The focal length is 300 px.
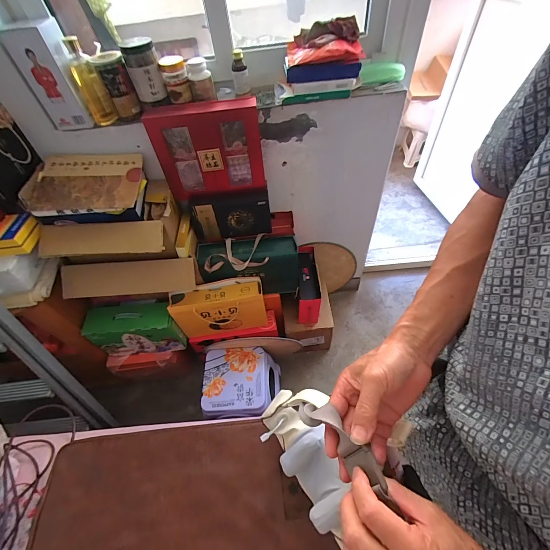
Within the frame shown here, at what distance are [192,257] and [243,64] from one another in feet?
1.985

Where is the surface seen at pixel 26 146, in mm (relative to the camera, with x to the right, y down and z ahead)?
(-742, -383, 883)

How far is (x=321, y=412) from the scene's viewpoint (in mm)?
349

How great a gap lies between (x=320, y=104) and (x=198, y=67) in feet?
1.175

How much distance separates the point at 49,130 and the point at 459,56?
183.4 centimetres

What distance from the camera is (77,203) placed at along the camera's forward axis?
33.46 inches

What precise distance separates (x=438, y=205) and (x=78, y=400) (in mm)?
2427

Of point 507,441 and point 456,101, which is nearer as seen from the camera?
point 507,441

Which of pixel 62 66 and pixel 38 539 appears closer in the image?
pixel 38 539

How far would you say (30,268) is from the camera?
2.967 feet

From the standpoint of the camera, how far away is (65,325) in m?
1.058

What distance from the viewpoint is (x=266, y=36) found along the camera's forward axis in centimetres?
200.1

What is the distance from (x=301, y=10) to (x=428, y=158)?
3.742 feet

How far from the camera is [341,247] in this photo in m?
1.382

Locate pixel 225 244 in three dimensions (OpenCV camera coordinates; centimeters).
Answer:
(-19.2, -11.9, 114.1)

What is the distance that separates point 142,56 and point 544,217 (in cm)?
96.6

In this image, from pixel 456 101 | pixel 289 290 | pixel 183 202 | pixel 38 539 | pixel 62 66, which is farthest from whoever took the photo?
pixel 456 101

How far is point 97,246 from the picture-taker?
2.860 feet

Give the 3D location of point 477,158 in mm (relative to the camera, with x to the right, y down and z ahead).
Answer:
(222, -127, 323)

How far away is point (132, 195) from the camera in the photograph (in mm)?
889

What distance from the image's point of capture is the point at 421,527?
265 millimetres

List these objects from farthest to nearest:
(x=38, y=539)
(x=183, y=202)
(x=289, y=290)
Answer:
(x=289, y=290)
(x=183, y=202)
(x=38, y=539)
